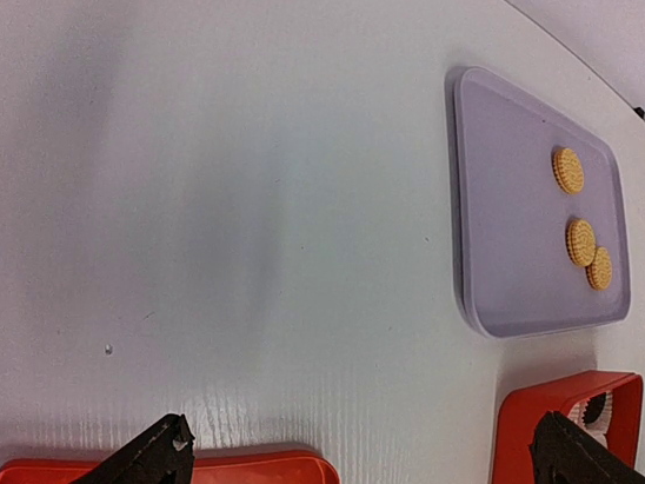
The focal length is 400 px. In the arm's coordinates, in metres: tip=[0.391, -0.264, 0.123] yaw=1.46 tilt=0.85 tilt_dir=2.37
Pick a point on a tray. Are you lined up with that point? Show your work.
Tray: pixel (516, 257)
Spot straight below the gripper: (231, 378)
Gap right in the picture ≈ 0.221 m
Gap up in the picture ≈ 0.079 m
Picture right, in the arm's axes = (cos(yaw), sin(yaw)) = (cos(1.46), sin(1.46)) = (0.111, 0.994)
Picture up, in the arm's axes = (-sin(yaw), cos(yaw)) = (-0.994, 0.111)
Move = gap right × picture right + gap up × picture up = 0.221 × (0.111, 0.994) + 0.079 × (-0.994, 0.111) = (-0.054, 0.228) m
Target = tip + move = (0.391, -0.264) + (-0.054, 0.228) = (0.337, -0.036) m
Length of the move = √((-0.054)² + 0.228²) = 0.234 m
Lined up (within 0.02 m)? 0.234 ≥ 0.02, so no
